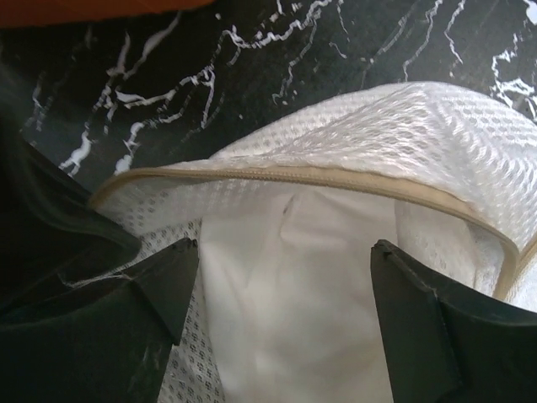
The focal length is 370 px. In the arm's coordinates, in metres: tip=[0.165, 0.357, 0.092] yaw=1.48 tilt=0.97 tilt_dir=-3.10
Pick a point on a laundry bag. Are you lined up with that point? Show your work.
Laundry bag: pixel (321, 200)
Going straight down, the gripper lands at: (299, 245)
Gap right in the picture ≈ 0.013 m
Gap up in the picture ≈ 0.023 m
Picture right, in the arm's axes = (cos(yaw), sin(yaw)) = (cos(1.48), sin(1.48)) = (0.091, 0.996)
Picture up, in the arm's axes = (-sin(yaw), cos(yaw)) = (-0.996, 0.091)
Move = gap right * picture right + gap up * picture up = 0.013 * (0.091, 0.996) + 0.023 * (-0.996, 0.091) = (-0.022, 0.015) m
Target = tip + move = (0.165, 0.357) + (-0.022, 0.015) = (0.143, 0.372) m
Length of the move = sqrt((-0.022)^2 + 0.015^2) = 0.027 m
Lined up (within 0.02 m)? 0.027 >= 0.02, so no
